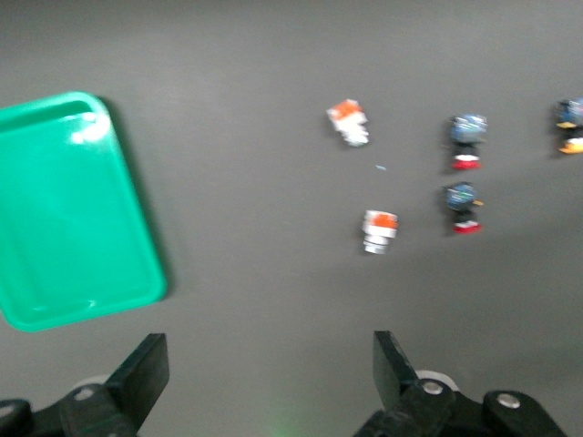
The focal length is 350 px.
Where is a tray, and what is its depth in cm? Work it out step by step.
Pixel: (79, 259)
Edges: (34, 101), (88, 318)
Apparent size = sqrt((88 - 34)**2 + (318 - 101)**2) = 224 px
Physical size ~ 33.4 cm
Distance = focal length * physical size / apparent size = 350 * 33.4 / 224 = 52.2 cm
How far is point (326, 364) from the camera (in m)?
0.618
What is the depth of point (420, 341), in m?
0.611
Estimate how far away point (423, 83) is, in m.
0.520
